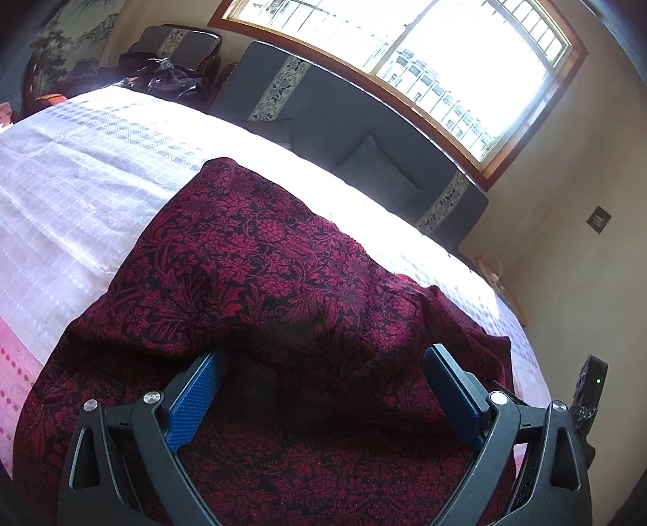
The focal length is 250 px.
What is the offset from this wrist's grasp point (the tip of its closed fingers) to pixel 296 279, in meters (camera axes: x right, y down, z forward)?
(-0.015, -0.032, 0.005)

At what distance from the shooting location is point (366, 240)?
33.9 cm

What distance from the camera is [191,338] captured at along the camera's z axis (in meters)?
0.094

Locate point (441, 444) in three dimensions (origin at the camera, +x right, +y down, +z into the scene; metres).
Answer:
(0.093, 0.135, 0.147)

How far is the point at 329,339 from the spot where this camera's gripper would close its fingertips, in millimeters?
9

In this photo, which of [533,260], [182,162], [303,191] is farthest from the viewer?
[533,260]

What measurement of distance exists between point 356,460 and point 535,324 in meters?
1.831

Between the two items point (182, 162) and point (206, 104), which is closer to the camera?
point (182, 162)

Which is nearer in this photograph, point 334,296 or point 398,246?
point 334,296

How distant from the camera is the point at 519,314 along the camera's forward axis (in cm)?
117.7

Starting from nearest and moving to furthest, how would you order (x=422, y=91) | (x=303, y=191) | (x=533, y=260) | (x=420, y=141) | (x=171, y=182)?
(x=171, y=182) < (x=303, y=191) < (x=420, y=141) < (x=422, y=91) < (x=533, y=260)

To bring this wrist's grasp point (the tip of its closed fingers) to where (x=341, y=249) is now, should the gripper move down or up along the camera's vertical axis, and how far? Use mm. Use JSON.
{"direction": "up", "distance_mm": 53}

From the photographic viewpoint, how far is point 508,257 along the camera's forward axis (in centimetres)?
157.0

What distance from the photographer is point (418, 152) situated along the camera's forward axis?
3.462ft

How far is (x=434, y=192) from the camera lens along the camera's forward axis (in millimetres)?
1160

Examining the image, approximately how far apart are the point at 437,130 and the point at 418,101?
0.886 feet

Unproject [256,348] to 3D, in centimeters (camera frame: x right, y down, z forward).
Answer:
(-3.1, 3.4, 10.9)

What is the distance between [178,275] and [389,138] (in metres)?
1.181

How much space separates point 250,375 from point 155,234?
9.2 cm

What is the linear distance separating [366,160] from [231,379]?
1.093 metres

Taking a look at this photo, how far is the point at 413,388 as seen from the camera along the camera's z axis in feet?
0.456

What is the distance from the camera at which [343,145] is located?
104.1 cm

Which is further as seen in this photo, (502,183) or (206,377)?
(502,183)

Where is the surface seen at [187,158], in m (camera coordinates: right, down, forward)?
(-0.163, -0.137, 0.241)

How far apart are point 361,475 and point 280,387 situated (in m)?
0.072

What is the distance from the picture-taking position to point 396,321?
6.19 inches

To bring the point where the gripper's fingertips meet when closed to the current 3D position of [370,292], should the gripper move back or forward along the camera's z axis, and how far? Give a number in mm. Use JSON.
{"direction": "forward", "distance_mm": 37}
